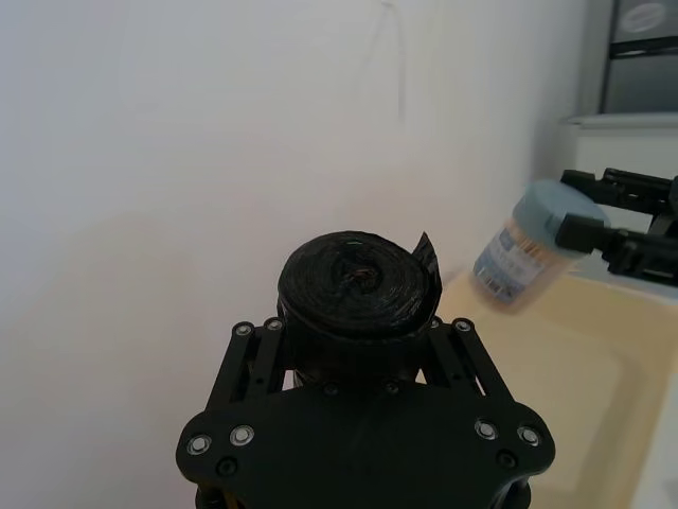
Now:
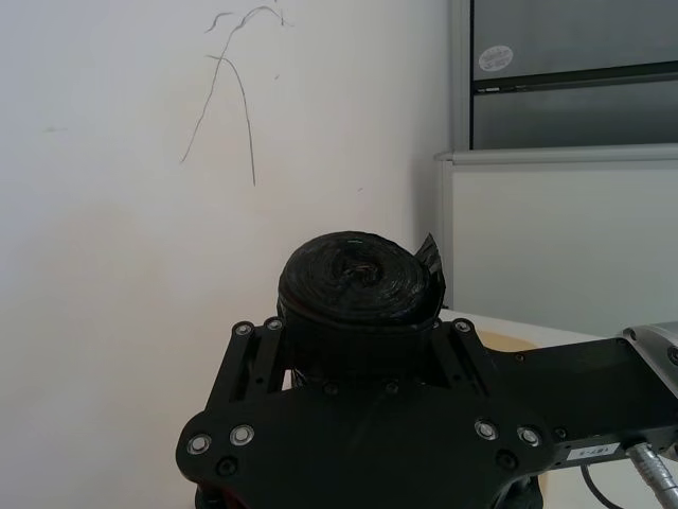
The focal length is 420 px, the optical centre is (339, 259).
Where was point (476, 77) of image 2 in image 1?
[617, 40]
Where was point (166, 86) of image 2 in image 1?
[352, 24]
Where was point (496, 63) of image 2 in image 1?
[644, 22]
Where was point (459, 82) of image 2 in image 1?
[593, 44]
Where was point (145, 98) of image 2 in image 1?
[337, 33]
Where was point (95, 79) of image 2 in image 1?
[308, 14]
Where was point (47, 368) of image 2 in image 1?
[256, 237]
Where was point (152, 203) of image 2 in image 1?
[332, 121]
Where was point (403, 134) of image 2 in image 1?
[532, 93]
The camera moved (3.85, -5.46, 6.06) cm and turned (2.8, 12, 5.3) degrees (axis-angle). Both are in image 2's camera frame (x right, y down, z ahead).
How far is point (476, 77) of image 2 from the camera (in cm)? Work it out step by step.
In image 1: (617, 40)
Lens distortion: small
Without the rotation = (617, 40) rotated by (-2.8, -12, -5.3) degrees = (483, 68)
Disparity in y = 68 - 77 = -9 px, too small to triangulate
Depth ≈ 98.1 cm
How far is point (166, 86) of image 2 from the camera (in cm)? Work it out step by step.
In image 1: (352, 24)
Lens distortion: small
Without the rotation = (352, 24) rotated by (-2.8, -12, -5.3) degrees = (243, 50)
Disparity in x = 243 - 166 = 77 px
Pixels from centre = 243 - 339 = -96 px
Depth = (focal length * move right - pixels from centre * move ahead) / disparity = (420 * 3.85 - (-96) * 6.06) / 77 = (1617 - (-581.76)) / 77 = 2198.76 / 77 = 28.6 cm
